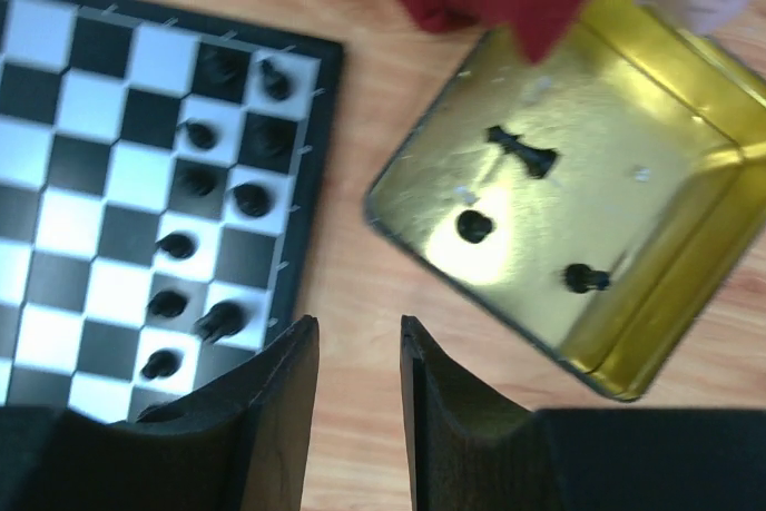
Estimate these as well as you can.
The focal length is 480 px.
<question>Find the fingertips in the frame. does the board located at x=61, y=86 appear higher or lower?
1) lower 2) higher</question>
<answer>2</answer>
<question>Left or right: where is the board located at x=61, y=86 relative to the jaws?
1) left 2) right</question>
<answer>1</answer>
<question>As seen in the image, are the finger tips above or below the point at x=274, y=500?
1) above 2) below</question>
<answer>1</answer>
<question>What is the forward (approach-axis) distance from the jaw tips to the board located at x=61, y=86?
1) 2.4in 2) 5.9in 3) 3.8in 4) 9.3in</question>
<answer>2</answer>
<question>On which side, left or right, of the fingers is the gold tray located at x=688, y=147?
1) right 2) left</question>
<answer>1</answer>
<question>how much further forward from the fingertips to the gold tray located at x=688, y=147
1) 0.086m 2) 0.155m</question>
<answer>2</answer>
